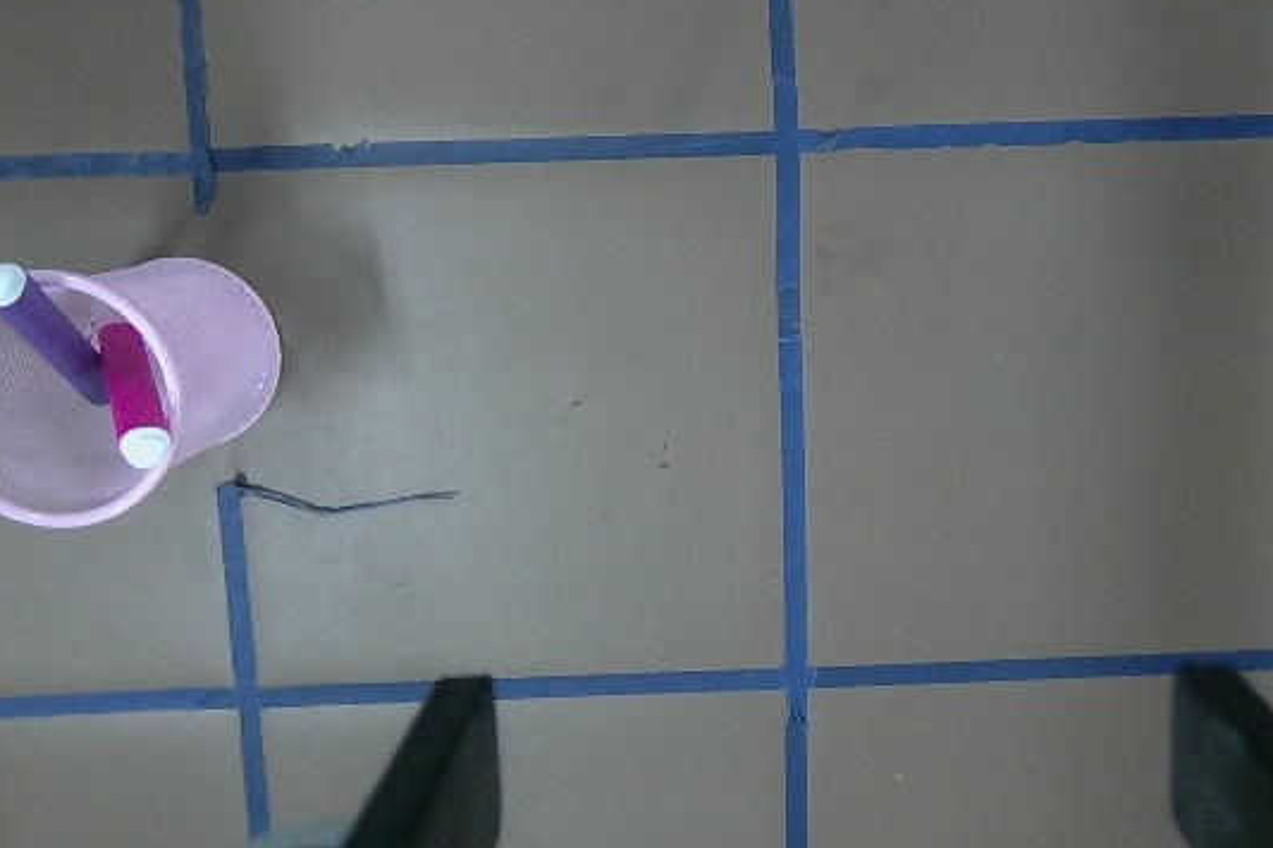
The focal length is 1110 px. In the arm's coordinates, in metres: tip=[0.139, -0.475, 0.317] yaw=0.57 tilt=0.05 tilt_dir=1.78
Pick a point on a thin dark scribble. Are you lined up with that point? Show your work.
Thin dark scribble: at (330, 509)
Spot straight below the gripper: (762, 383)
Error right in the image: about -0.189 m
Error up in the image: about -0.052 m
Image right, in the arm's axes = (cos(yaw), sin(yaw)) = (cos(0.57), sin(0.57)) = (0.842, 0.540)
Image up, in the arm's axes = (-sin(yaw), cos(yaw)) = (-0.540, 0.842)
Move = error right * image right + error up * image up = -0.189 * (0.842, 0.540) + (-0.052) * (-0.540, 0.842) = (-0.131, -0.146) m
New position = tip + move = (0.139, -0.475) + (-0.131, -0.146) = (0.008, -0.621) m
Distance to move = sqrt((-0.131)^2 + (-0.146)^2) = 0.196 m
Lined up (within 0.02 m)? 0.196 >= 0.02, so no
